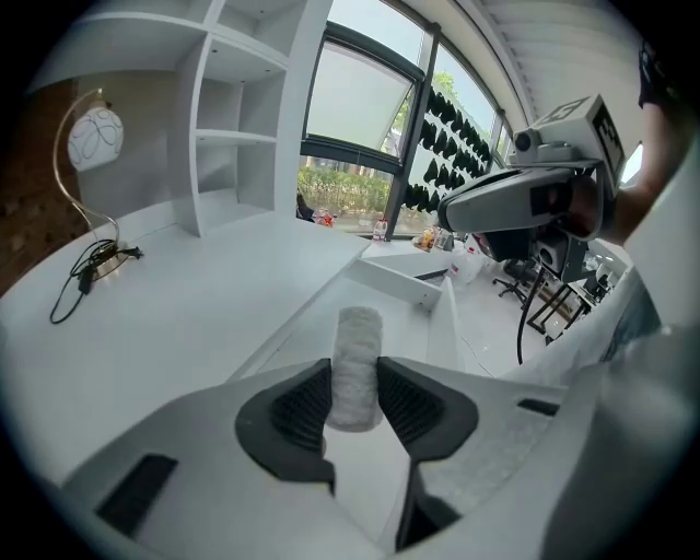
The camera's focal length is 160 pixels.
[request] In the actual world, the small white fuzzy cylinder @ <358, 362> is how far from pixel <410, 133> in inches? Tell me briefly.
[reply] The real-world distance between the small white fuzzy cylinder @ <358, 362> and pixel <410, 133> is approximately 67.6 inches.
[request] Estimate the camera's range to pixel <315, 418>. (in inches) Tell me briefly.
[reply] In camera coordinates, pixel <315, 418> has a depth of 3.2 inches.
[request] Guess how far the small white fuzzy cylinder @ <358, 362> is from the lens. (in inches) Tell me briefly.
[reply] Measured from the camera, the small white fuzzy cylinder @ <358, 362> is 4.4 inches away.
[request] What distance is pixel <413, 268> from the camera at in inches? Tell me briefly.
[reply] From the viewpoint of this photo, pixel <413, 268> is 64.8 inches away.
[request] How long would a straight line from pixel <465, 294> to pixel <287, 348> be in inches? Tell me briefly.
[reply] From pixel <465, 294> to pixel <287, 348> it is 85.4 inches.
